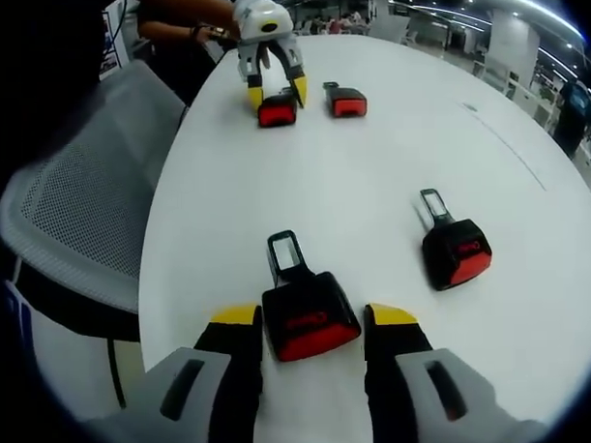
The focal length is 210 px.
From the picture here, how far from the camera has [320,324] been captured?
10.2cm

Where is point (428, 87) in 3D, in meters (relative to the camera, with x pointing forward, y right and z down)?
(0.375, 0.352, -0.362)

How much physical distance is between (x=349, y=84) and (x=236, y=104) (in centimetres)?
25.3

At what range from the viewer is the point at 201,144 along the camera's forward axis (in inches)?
11.13

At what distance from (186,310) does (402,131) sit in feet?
1.140

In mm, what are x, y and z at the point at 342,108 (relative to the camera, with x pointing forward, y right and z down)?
(257, 66, -162)

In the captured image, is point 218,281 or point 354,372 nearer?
point 354,372

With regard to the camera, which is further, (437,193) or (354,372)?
(437,193)

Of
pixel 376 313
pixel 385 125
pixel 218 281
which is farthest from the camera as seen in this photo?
pixel 385 125

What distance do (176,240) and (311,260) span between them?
13.7 cm

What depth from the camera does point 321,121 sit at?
28.0 cm

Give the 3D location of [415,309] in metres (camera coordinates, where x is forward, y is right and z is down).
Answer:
(0.126, 0.090, 0.067)

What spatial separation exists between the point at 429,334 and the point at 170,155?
1.320 ft

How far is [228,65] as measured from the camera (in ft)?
2.282

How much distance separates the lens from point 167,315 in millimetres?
140

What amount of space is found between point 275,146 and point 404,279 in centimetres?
21.3

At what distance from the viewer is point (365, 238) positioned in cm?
16.6

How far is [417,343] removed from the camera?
0.062 meters

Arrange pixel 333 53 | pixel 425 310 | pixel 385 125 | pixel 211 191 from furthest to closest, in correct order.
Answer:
pixel 333 53
pixel 385 125
pixel 211 191
pixel 425 310

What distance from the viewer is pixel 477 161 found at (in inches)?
8.35

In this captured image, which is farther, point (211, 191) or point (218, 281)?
point (211, 191)

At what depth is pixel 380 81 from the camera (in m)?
0.384

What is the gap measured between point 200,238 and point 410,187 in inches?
8.71
